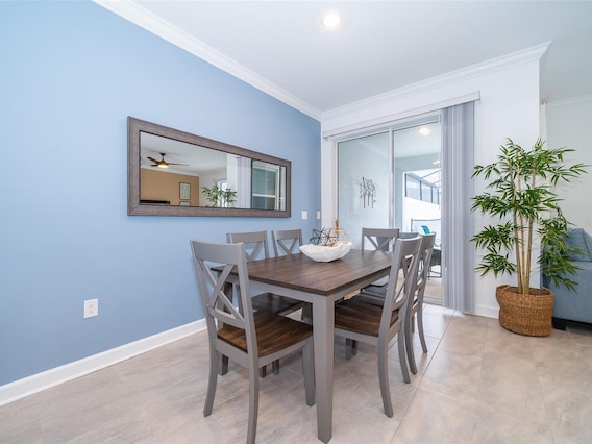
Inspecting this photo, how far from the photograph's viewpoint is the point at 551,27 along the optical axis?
229 cm

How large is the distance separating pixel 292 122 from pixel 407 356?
9.66 ft

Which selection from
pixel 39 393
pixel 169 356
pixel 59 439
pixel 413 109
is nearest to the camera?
pixel 59 439

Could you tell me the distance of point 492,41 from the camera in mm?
2438

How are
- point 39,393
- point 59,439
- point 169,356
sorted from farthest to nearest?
point 169,356, point 39,393, point 59,439

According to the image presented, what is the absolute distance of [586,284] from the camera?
228 cm

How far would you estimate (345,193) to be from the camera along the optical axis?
13.5 ft

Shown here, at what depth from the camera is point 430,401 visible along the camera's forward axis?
57.9 inches

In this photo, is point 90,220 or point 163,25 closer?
point 90,220

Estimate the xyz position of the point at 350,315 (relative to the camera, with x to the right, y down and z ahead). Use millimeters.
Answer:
(330, 569, 1620)

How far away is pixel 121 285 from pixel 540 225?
367cm

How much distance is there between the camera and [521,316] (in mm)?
2299

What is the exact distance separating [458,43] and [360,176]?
6.17 ft

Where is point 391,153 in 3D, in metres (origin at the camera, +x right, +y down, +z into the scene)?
(1.27, -0.92, 3.57)

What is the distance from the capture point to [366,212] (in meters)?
3.94

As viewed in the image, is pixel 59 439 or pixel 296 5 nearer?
pixel 59 439

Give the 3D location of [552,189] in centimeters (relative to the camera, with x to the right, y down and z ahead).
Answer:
(348, -45, 368)

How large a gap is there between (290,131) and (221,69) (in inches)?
45.7

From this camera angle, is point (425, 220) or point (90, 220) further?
point (425, 220)

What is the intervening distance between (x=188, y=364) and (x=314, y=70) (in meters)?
2.99

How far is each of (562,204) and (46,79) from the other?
18.6ft

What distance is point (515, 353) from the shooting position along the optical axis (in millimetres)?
2003

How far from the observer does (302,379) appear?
167 cm
